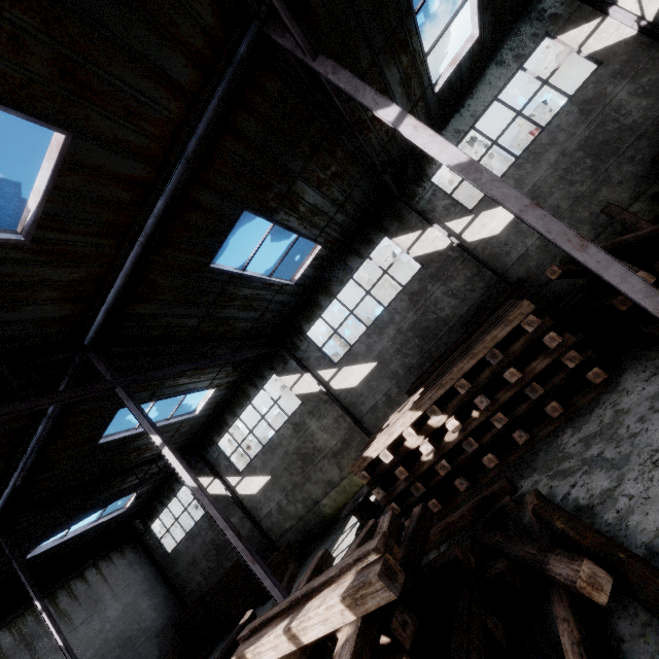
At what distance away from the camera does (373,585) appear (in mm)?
2646

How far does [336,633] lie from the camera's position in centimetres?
355

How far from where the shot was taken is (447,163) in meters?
4.83

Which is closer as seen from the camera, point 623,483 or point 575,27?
point 623,483

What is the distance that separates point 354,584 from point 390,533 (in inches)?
51.0

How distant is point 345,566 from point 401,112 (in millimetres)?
5983

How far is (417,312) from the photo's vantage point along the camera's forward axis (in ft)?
42.5

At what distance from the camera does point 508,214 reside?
1155 cm

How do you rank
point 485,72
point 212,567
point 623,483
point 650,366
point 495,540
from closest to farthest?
point 623,483 < point 495,540 < point 650,366 < point 485,72 < point 212,567

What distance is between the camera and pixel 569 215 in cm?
1090

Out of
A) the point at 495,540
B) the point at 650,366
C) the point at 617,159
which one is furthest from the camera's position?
the point at 617,159

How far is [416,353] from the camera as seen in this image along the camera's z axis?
43.0ft

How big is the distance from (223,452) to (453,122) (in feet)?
59.1

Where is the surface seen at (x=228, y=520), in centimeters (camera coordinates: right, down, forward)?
(-215, 406, 700)

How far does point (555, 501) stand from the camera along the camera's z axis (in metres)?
4.63

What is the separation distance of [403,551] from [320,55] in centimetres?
753

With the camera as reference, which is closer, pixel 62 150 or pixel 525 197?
pixel 525 197

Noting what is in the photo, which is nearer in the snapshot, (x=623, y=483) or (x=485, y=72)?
(x=623, y=483)

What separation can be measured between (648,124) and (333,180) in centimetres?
968

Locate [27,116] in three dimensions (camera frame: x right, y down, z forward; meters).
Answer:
(-3.94, -2.78, 4.30)

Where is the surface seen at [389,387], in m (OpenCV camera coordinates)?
(2.49, 2.41, 13.62)

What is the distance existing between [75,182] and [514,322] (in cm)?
803

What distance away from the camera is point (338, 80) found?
5340 mm
